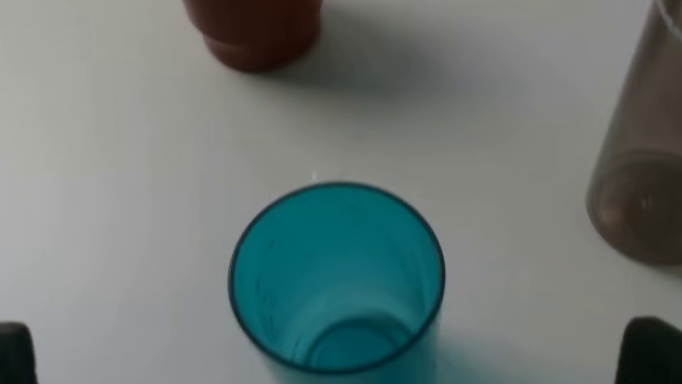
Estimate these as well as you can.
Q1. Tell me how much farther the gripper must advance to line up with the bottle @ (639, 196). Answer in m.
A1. Around 0.164m

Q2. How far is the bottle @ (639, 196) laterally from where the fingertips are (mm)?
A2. Right 135mm

